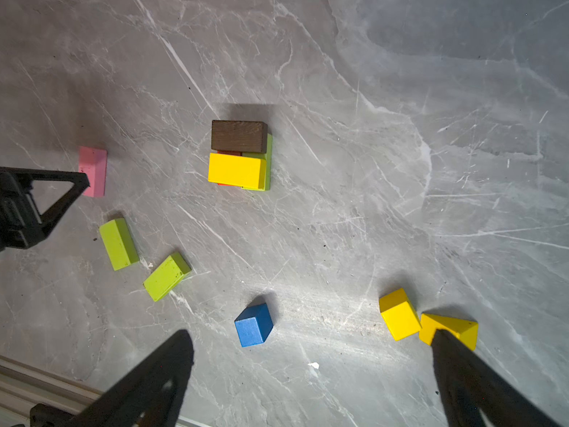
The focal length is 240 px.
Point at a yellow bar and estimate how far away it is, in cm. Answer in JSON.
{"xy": [230, 169], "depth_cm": 26.3}
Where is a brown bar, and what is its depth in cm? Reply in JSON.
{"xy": [243, 136], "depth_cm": 25.7}
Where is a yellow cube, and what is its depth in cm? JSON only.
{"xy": [399, 316], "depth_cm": 23.8}
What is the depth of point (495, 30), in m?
0.229
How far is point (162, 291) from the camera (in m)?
0.314
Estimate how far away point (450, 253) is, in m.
0.252
